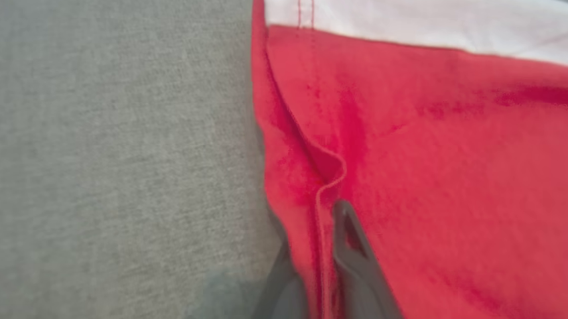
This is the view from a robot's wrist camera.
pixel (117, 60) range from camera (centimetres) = 11
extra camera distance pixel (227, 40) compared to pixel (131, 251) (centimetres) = 4
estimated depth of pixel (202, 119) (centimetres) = 10
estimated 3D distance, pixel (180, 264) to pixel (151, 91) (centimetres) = 5
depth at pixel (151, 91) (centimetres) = 10
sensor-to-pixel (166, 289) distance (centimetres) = 8
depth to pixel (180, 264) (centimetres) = 8
